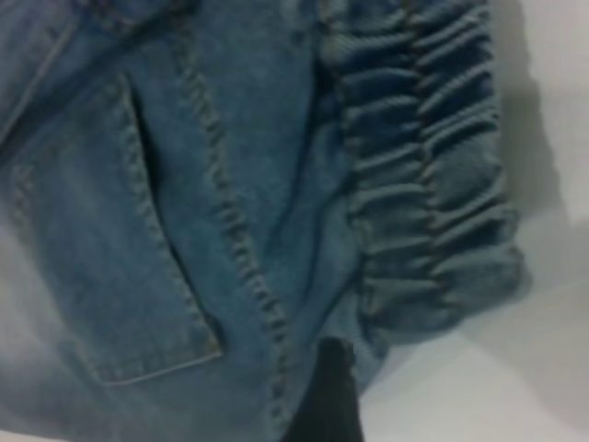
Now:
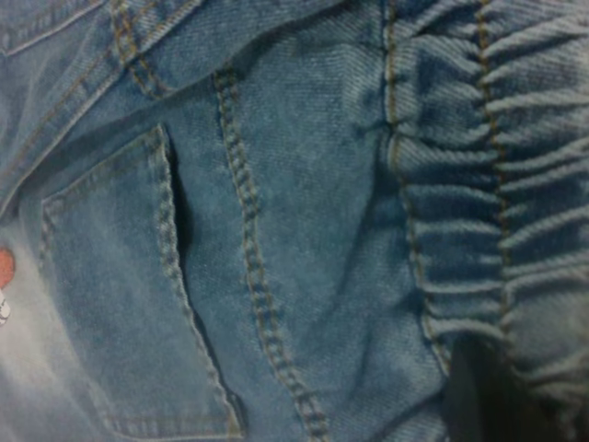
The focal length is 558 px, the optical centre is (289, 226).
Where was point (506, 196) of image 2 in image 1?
[421, 68]
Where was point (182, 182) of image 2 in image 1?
[148, 124]
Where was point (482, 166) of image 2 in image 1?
[401, 45]
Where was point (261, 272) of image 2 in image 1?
[227, 189]
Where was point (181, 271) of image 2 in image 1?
[155, 206]
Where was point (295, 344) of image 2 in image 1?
[259, 251]
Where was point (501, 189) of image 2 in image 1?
[417, 63]
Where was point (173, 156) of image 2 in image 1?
[136, 100]
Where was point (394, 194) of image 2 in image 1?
[331, 89]
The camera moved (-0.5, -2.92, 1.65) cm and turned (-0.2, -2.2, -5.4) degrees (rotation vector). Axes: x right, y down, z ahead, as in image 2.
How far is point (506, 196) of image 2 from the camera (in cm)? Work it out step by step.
In image 1: (421, 68)
Lens distortion: small
Corrected for the turn = (421, 68) rotated by (0.2, 2.2, 5.4) degrees = (459, 79)
Shift in y = 79 − 196 = -117 px
Pixels from centre = 79 − 226 = -147 px
Depth = (focal length × move down − pixels from centre × move ahead) ÷ shift = (558 × (-2.92) − (-147) × 1.65) ÷ (-117) = (-1629.36 − (-242.55)) ÷ (-117) = -1386.81 ÷ (-117) = 11.9 cm
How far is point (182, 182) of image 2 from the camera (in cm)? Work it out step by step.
In image 1: (148, 124)
Lens distortion: small
Corrected for the turn = (148, 124) rotated by (0.2, 2.2, 5.4) degrees = (181, 111)
Shift in y = 111 − 182 = -71 px
Pixels from centre = 111 − 226 = -115 px
Depth = (focal length × move down − pixels from centre × move ahead) ÷ shift = (558 × (-2.92) − (-115) × 1.65) ÷ (-71) = (-1629.36 − (-189.75)) ÷ (-71) = -1439.61 ÷ (-71) = 20.3 cm
